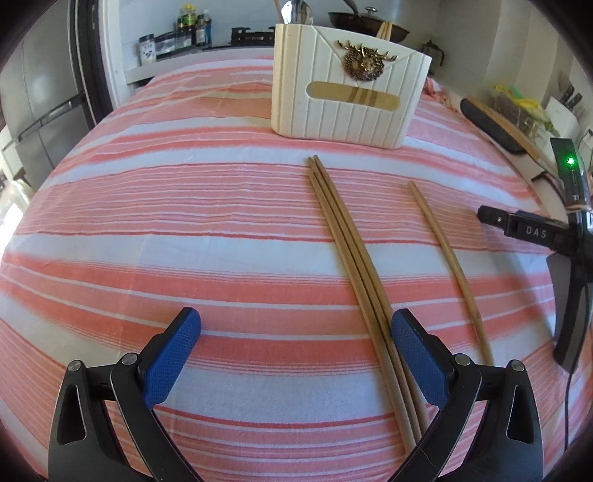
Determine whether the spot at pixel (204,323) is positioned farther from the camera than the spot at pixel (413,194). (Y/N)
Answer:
N
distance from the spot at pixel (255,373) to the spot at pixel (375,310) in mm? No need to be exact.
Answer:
Approximately 72 mm.
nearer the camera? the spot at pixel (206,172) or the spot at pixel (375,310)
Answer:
I'd say the spot at pixel (375,310).
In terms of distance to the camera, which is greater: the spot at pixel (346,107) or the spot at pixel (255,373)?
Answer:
The spot at pixel (346,107) lies farther out.
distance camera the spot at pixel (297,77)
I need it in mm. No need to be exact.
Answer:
It's about 171 mm away.
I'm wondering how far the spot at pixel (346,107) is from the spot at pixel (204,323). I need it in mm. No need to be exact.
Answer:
Looks like 222 mm.
